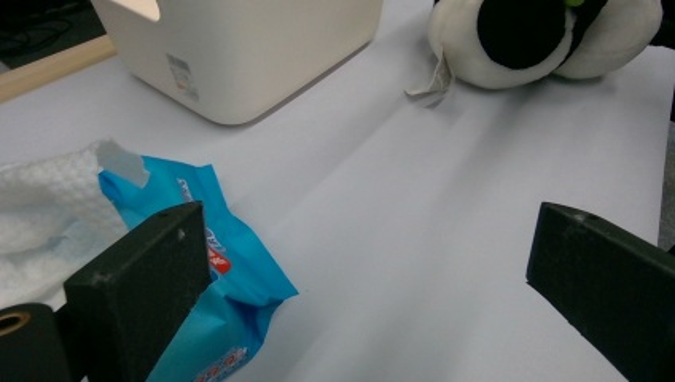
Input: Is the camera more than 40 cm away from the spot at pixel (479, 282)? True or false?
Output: false
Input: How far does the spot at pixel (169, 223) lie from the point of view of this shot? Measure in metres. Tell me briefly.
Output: The distance between the lens and the spot at pixel (169, 223) is 0.074 m.
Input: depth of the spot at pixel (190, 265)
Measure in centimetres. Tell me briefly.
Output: Seen from the camera, the spot at pixel (190, 265) lies at a depth of 8.0 cm.
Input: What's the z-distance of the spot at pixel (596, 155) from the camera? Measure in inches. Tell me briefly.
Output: The spot at pixel (596, 155) sits 11.9 in from the camera.
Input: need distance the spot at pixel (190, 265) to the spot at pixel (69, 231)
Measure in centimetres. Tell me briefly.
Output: Straight-line distance, the spot at pixel (190, 265) to the spot at pixel (69, 231): 8.3 cm.
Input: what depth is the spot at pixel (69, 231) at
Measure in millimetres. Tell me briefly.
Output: The spot at pixel (69, 231) appears at a camera distance of 129 mm.
